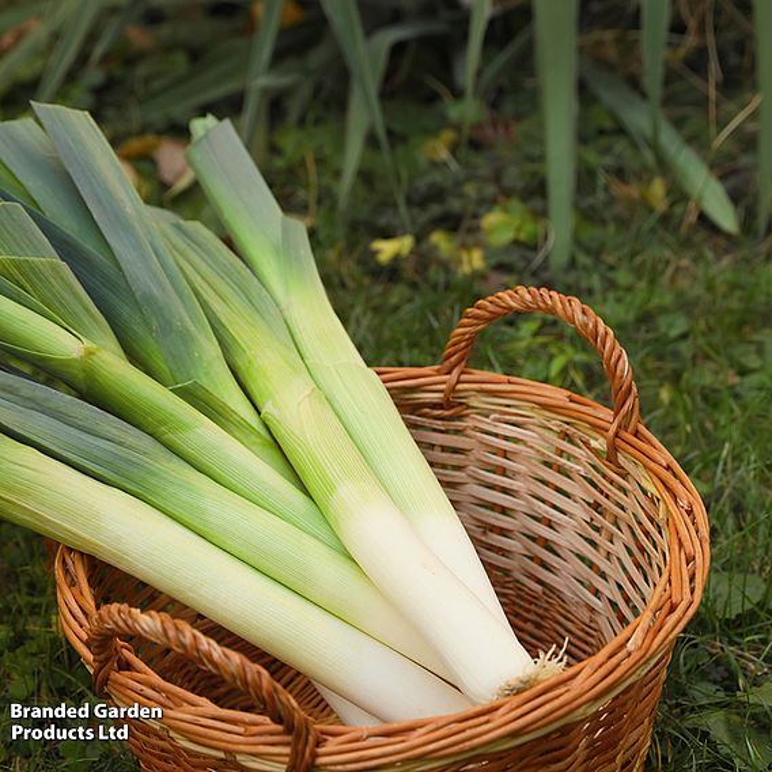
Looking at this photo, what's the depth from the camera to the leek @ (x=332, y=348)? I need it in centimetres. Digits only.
112.9

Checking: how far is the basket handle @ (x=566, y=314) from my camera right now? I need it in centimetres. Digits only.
104.9

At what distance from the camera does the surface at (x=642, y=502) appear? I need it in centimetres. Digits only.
107.7

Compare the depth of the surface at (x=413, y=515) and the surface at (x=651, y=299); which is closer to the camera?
surface at (x=413, y=515)

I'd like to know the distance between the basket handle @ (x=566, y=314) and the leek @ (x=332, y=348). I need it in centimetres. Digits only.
15.7

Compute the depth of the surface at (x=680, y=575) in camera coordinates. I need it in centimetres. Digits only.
97.8

